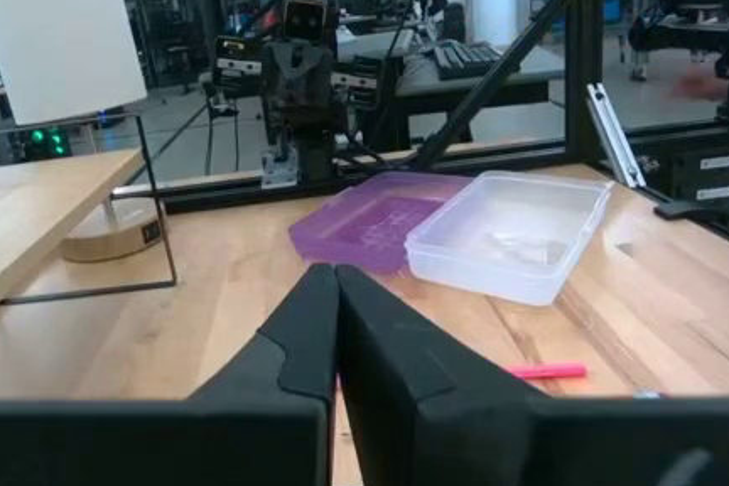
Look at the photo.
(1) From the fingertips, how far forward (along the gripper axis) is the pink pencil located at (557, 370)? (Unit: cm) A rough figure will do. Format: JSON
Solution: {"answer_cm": 20}
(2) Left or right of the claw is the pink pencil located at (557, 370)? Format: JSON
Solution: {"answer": "right"}
